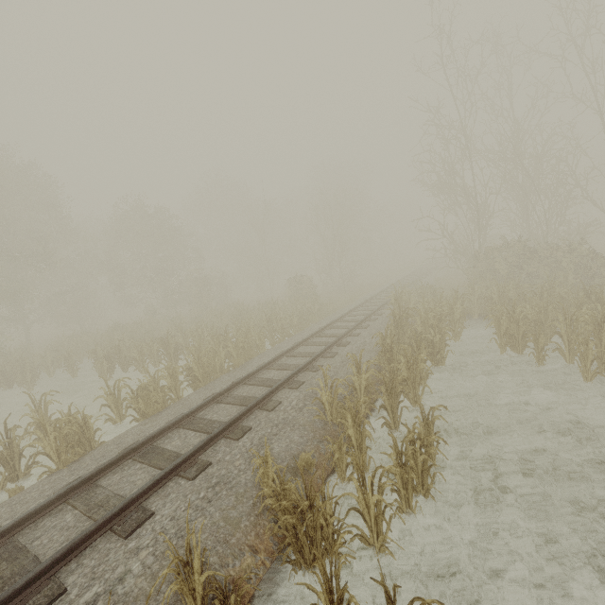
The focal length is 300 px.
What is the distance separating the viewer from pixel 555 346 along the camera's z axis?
1031cm

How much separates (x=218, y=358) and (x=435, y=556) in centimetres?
989

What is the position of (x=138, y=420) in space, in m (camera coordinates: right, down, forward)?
(-5.29, 3.80, 9.77)

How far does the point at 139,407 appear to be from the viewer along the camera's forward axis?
9.70m

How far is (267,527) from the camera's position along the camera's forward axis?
465 cm

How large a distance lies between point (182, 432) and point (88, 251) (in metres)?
26.8

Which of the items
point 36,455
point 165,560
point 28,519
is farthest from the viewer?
point 36,455

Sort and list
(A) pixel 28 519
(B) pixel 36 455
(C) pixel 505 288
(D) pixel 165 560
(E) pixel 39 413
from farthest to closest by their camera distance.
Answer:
(C) pixel 505 288 → (E) pixel 39 413 → (B) pixel 36 455 → (A) pixel 28 519 → (D) pixel 165 560

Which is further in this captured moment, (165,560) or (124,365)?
(124,365)

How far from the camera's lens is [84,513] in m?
5.07

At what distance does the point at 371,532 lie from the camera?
14.6 feet

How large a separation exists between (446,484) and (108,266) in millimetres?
29671

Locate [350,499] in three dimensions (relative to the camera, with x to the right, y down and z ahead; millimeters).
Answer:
(899, 3713, 5699)

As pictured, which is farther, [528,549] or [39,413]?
[39,413]

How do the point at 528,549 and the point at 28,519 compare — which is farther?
the point at 28,519

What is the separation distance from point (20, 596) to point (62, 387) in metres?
14.8

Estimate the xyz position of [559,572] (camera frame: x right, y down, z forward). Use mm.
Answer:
(3379, 3553, 3982)

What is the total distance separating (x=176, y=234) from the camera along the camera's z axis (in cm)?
3078

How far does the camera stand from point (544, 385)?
8.20m

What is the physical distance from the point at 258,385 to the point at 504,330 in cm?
834

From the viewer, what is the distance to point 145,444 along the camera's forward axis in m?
6.81

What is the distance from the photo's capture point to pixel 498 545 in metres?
4.44
